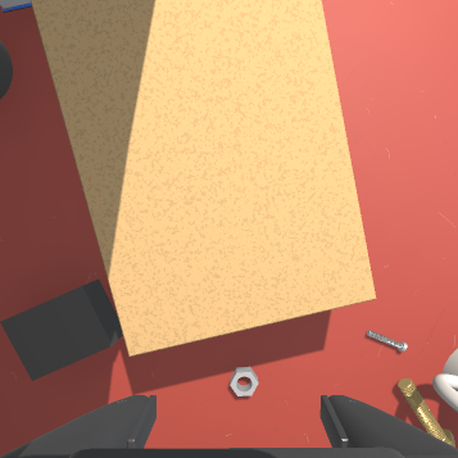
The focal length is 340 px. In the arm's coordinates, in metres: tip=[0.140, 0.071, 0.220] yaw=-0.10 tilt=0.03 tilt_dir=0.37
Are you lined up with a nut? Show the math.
Nut: pixel (248, 388)
Spot straight below the gripper: (235, 314)
Error right in the image: about 0.011 m
Error up in the image: about -0.058 m
Image right, in the arm's axes = (cos(yaw), sin(yaw)) = (cos(-0.10), sin(-0.10)) = (0.995, -0.100)
Image up, in the arm's axes = (-sin(yaw), cos(yaw)) = (0.100, 0.995)
Move = error right * image right + error up * image up = 0.011 * (0.995, -0.100) + (-0.058) * (0.100, 0.995) = (0.005, -0.059) m
Target = tip + move = (0.140, 0.071) + (0.005, -0.059) = (0.145, 0.012) m
Length of the move = sqrt(0.005^2 + (-0.059)^2) = 0.059 m
Lined up (within 0.02 m)? 0.059 >= 0.02, so no
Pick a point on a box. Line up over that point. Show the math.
Box: pixel (204, 136)
Spot straight below the gripper: (235, 314)
Error right in the image: about -0.019 m
Error up in the image: about 0.117 m
Image right, in the arm's axes = (cos(yaw), sin(yaw)) = (cos(-0.10), sin(-0.10)) = (0.995, -0.100)
Image up, in the arm's axes = (-sin(yaw), cos(yaw)) = (0.100, 0.995)
Move = error right * image right + error up * image up = -0.019 * (0.995, -0.100) + 0.117 * (0.100, 0.995) = (-0.007, 0.118) m
Target = tip + move = (0.140, 0.071) + (-0.007, 0.118) = (0.133, 0.189) m
Length of the move = sqrt((-0.007)^2 + 0.118^2) = 0.118 m
Lined up before the move (within 0.02 m)? 0.118 >= 0.02, so no
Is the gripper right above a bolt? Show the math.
Bolt: pixel (388, 340)
Spot straight below the gripper: (235, 314)
Error right in the image: about 0.122 m
Error up in the image: about -0.020 m
Image right, in the arm's axes = (cos(yaw), sin(yaw)) = (cos(-0.10), sin(-0.10)) = (0.995, -0.100)
Image up, in the arm's axes = (-sin(yaw), cos(yaw)) = (0.100, 0.995)
Move = error right * image right + error up * image up = 0.122 * (0.995, -0.100) + (-0.020) * (0.100, 0.995) = (0.119, -0.032) m
Target = tip + move = (0.140, 0.071) + (0.119, -0.032) = (0.259, 0.039) m
Length of the move = sqrt(0.119^2 + (-0.032)^2) = 0.123 m
Lined up (within 0.02 m)? 0.123 >= 0.02, so no
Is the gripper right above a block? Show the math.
Block: pixel (63, 330)
Spot straight below the gripper: (235, 314)
Error right in the image: about -0.118 m
Error up in the image: about -0.004 m
Image right, in the arm's axes = (cos(yaw), sin(yaw)) = (cos(-0.10), sin(-0.10)) = (0.995, -0.100)
Image up, in the arm's axes = (-sin(yaw), cos(yaw)) = (0.100, 0.995)
Move = error right * image right + error up * image up = -0.118 * (0.995, -0.100) + (-0.004) * (0.100, 0.995) = (-0.118, 0.008) m
Target = tip + move = (0.140, 0.071) + (-0.118, 0.008) = (0.022, 0.079) m
Length of the move = sqrt((-0.118)^2 + 0.008^2) = 0.118 m
Lined up (within 0.02 m)? 0.118 >= 0.02, so no
